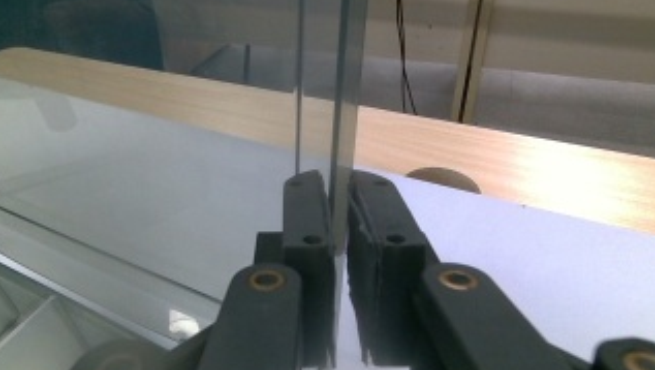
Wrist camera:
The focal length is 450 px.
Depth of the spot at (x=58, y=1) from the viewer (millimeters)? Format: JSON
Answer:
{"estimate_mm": 136}
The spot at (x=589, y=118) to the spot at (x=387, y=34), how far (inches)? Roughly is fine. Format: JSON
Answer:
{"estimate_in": 31}
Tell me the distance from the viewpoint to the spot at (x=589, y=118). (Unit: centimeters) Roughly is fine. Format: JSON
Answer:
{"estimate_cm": 159}
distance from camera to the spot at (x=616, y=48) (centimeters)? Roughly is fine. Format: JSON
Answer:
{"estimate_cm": 121}
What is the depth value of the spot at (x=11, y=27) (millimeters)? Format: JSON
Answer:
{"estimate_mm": 156}
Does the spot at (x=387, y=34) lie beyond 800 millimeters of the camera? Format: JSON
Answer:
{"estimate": true}
